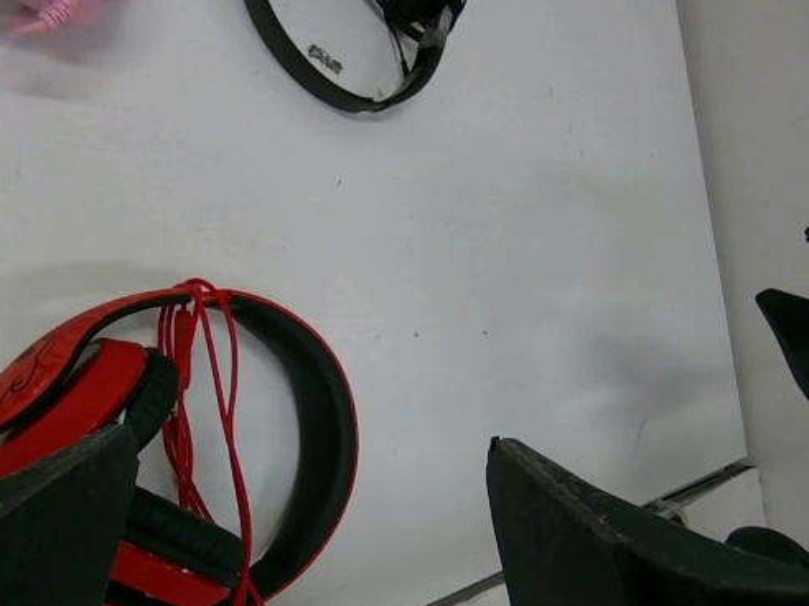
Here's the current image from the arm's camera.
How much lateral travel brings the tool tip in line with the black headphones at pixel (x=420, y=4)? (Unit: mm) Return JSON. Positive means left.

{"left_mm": -63}

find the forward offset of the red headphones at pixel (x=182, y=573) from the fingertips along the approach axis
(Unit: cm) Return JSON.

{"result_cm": 2.2}

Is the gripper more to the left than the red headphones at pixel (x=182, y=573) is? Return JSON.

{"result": false}

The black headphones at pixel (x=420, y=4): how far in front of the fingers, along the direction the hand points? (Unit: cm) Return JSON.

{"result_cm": 40.7}

